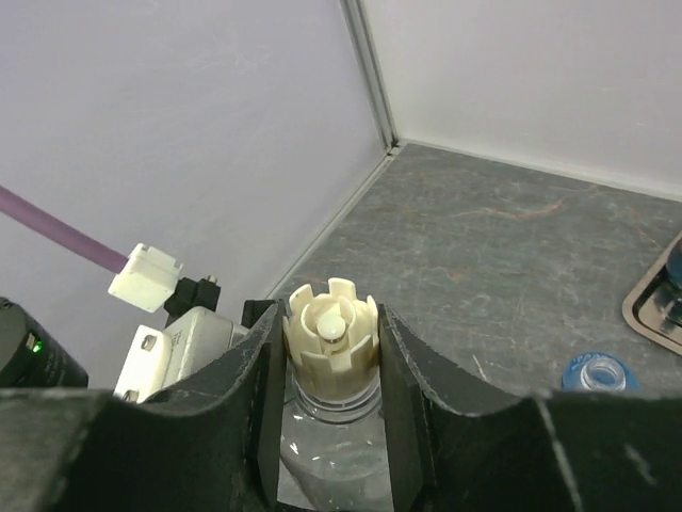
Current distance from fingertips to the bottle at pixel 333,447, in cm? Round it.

5

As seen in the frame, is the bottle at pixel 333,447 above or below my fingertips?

below

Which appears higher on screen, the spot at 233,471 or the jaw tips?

the jaw tips

